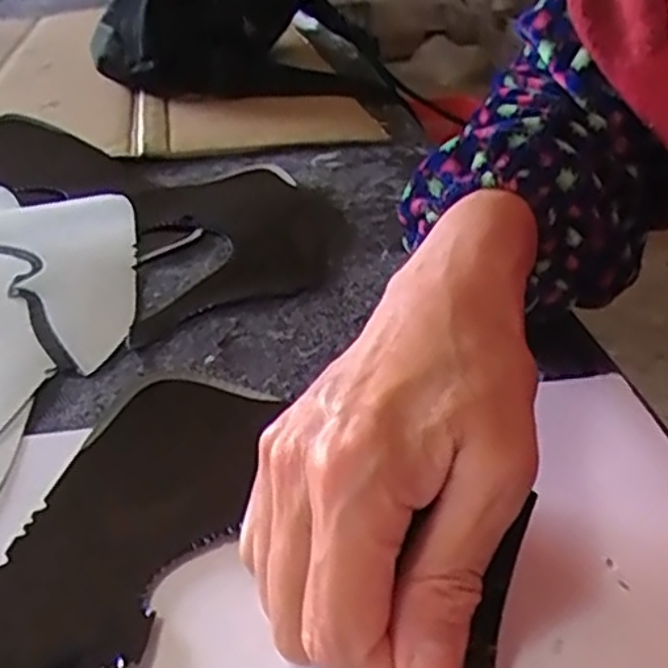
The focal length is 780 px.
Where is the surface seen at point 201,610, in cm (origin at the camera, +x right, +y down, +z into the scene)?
(-3.9, 8.1, 23.0)

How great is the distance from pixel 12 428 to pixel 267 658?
0.480 ft

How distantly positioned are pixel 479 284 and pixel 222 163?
1.151 ft

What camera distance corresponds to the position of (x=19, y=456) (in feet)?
0.958

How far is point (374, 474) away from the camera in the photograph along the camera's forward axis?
0.187m

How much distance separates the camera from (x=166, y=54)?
0.655 m

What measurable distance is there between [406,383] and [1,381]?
0.200 metres

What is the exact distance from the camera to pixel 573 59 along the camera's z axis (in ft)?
1.120

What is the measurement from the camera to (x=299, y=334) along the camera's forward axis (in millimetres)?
358

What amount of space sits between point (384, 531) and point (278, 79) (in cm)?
64.5

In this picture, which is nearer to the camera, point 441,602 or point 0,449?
point 441,602

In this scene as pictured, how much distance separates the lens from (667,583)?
0.238 metres

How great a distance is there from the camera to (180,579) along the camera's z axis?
24.1 centimetres

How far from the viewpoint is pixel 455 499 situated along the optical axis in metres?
0.194

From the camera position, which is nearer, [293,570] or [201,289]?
[293,570]

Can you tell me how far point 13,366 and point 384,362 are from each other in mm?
197

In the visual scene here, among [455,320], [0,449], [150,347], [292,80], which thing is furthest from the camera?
[292,80]

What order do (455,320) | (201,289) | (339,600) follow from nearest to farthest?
(339,600) → (455,320) → (201,289)

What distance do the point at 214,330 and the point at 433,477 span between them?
0.625ft

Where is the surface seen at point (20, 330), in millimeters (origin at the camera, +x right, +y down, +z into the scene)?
(-147, -2, 359)

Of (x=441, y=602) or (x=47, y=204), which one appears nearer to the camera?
(x=441, y=602)

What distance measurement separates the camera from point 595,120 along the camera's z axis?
342 mm

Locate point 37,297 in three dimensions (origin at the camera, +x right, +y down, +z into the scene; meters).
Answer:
(-0.148, -0.018, 0.382)
